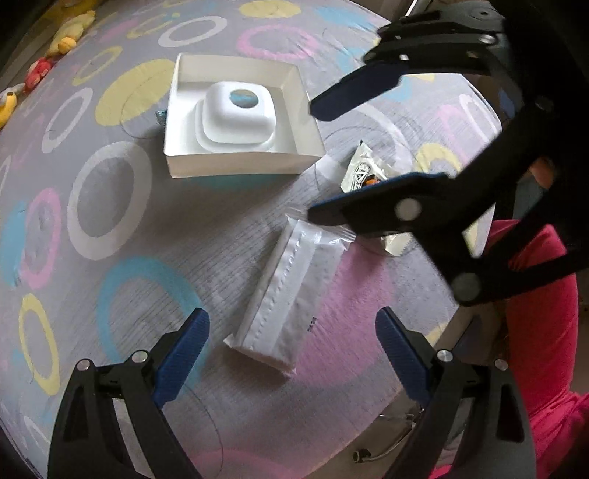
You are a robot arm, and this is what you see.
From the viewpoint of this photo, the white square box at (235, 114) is 12 centimetres away.
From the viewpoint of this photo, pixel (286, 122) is 17 centimetres away.
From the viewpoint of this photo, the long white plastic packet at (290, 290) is 13 centimetres away.
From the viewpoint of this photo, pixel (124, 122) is 15 centimetres away.
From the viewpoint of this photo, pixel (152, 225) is 14 centimetres away.
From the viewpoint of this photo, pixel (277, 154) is 13 centimetres away.
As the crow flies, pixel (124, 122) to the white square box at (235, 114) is 14 centimetres.
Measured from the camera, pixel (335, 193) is 16 centimetres away.
